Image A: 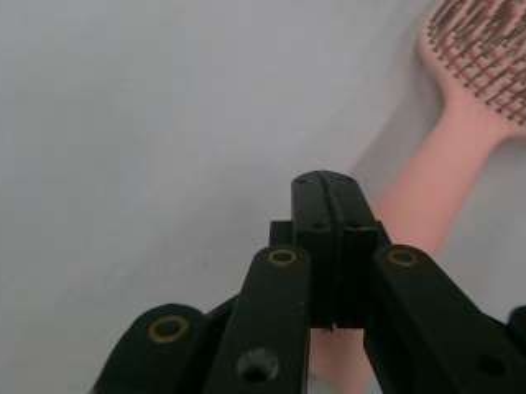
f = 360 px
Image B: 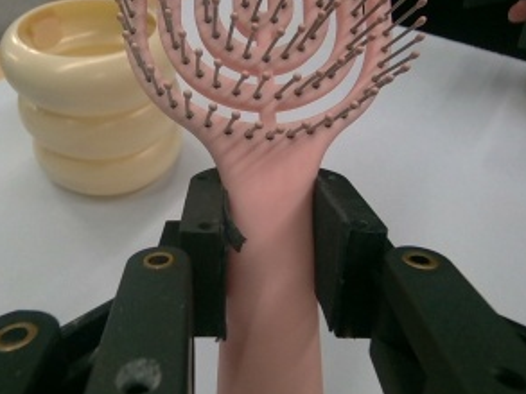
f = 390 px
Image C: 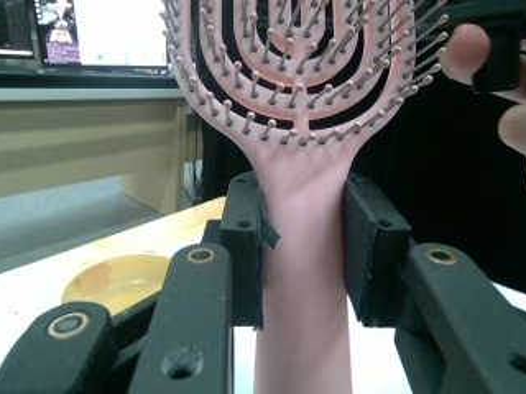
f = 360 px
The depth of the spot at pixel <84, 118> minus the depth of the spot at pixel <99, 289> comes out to 122.0cm.
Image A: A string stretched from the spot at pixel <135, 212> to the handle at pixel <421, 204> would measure 9.8cm.
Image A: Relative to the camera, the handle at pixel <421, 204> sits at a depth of 11.5cm.
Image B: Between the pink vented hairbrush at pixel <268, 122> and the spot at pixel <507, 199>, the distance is 27.2cm.
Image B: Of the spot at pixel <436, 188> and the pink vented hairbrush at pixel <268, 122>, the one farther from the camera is the spot at pixel <436, 188>.
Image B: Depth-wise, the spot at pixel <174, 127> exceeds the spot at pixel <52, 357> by 21.1cm.
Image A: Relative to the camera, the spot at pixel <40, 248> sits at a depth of 12.3cm.
